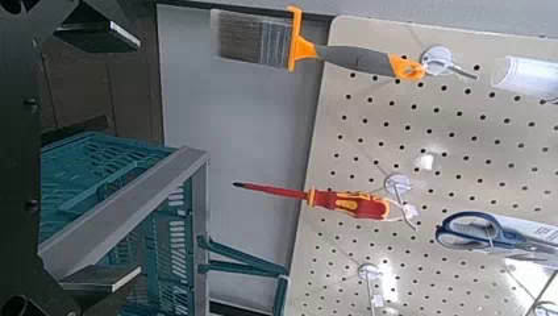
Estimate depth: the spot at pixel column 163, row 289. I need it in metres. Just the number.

0.413

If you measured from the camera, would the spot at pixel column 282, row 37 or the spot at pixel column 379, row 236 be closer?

spot at pixel column 282, row 37

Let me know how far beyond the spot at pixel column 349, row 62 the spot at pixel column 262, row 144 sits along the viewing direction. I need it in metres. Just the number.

0.170

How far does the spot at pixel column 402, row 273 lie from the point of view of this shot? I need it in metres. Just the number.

0.482

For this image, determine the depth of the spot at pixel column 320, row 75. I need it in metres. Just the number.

0.410

